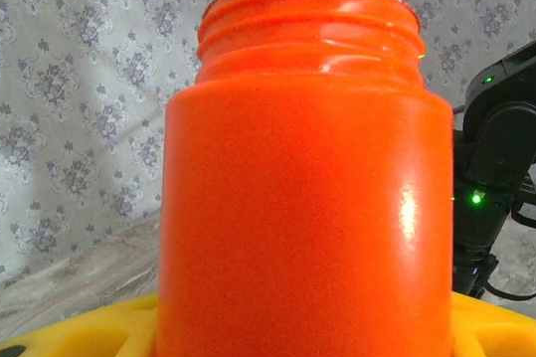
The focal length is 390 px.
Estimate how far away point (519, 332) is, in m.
0.066
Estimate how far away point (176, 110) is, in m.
0.060
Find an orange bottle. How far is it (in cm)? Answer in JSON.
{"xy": [305, 275], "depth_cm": 5.2}
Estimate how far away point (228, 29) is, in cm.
6.2
